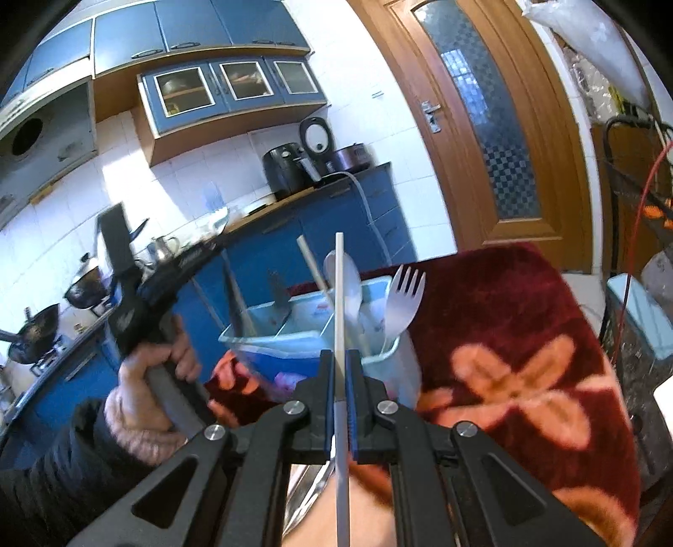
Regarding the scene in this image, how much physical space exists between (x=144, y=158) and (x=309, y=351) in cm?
138.5

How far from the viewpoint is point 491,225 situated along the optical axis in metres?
1.19

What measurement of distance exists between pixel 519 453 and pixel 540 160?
1.33 metres

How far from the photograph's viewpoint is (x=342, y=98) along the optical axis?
1269 mm

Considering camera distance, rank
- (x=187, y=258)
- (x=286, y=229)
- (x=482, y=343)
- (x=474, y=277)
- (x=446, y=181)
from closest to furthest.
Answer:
(x=187, y=258), (x=482, y=343), (x=474, y=277), (x=286, y=229), (x=446, y=181)

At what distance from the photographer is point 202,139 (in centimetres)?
101.6

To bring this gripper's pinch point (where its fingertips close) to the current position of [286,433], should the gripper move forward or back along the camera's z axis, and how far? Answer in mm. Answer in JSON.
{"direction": "back", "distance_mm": 60}

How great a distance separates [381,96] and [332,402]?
1.58 metres

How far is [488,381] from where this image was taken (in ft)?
0.71

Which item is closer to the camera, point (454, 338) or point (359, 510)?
point (359, 510)

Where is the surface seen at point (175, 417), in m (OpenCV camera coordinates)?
(-0.136, 0.105, 0.167)

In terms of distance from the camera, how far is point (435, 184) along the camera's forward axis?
1.29 metres

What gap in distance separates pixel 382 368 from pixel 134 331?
19.3 centimetres

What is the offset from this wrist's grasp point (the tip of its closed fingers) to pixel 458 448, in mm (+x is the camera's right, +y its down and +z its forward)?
(33, 7, -73)

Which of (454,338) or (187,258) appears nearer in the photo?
(187,258)

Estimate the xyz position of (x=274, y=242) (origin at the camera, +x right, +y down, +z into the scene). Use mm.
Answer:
(-228, -180, 911)

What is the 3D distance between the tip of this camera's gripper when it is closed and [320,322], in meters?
0.14

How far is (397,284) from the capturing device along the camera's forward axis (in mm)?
192

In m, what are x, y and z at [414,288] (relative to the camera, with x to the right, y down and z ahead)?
(0.060, -0.003, 0.195)

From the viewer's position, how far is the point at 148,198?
94.6 centimetres

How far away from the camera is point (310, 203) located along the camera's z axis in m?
1.02

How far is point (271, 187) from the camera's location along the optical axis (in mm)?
1254

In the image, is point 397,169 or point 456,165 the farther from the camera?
point 397,169

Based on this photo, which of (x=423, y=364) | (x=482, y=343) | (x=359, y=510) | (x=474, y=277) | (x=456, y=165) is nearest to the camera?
(x=359, y=510)

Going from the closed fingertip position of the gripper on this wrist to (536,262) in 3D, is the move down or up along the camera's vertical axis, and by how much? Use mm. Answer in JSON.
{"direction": "up", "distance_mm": 81}

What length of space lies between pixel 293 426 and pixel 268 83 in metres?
1.55

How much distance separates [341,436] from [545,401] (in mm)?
180
